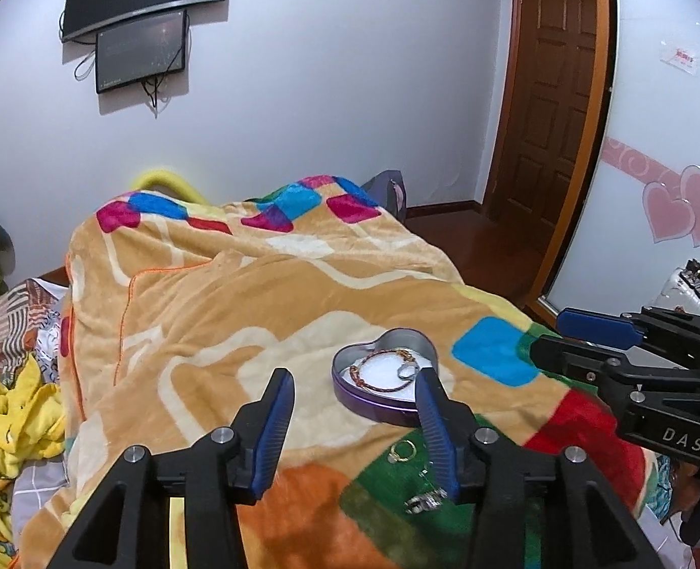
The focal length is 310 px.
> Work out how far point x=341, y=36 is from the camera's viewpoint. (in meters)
~1.135 meters.
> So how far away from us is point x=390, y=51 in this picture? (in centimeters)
~127.6 centimeters.
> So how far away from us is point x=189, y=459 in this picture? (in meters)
~0.064 meters.
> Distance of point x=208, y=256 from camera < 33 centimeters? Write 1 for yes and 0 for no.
0
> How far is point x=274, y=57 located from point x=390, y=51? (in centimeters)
~61.2 centimeters.
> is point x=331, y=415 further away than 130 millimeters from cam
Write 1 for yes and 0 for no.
1
